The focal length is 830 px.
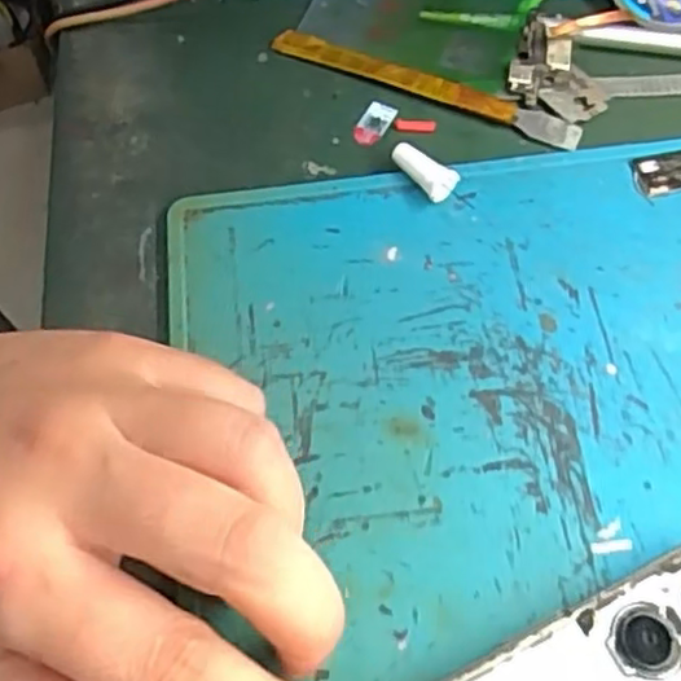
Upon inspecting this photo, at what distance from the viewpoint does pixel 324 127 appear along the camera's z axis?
295 mm

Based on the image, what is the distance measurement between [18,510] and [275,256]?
11.9cm

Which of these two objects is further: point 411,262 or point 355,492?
point 411,262

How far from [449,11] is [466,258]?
112mm

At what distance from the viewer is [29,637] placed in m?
0.178

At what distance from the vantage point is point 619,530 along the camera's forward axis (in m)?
0.231

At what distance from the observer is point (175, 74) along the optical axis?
0.311 m

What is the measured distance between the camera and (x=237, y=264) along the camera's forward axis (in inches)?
10.58

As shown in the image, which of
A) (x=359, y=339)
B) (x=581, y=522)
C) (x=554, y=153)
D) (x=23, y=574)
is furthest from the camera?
(x=554, y=153)

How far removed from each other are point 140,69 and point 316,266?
4.51 inches

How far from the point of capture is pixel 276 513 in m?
0.187

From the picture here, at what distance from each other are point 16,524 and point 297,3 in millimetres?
237

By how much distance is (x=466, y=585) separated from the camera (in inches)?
8.84

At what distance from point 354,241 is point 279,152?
0.047 m

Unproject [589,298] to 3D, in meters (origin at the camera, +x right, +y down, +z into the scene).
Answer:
(0.078, -0.014, 0.263)

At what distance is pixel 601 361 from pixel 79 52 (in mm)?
225

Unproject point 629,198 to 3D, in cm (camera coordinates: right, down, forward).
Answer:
(9.7, -4.8, 27.7)

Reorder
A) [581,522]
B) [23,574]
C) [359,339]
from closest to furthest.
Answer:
[23,574]
[581,522]
[359,339]

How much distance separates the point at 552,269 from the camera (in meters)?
0.265

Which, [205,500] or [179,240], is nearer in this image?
[205,500]

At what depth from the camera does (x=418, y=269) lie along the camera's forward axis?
0.874ft

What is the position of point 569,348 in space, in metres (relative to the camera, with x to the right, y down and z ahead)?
(0.069, 0.002, 0.254)

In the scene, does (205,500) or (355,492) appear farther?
(355,492)
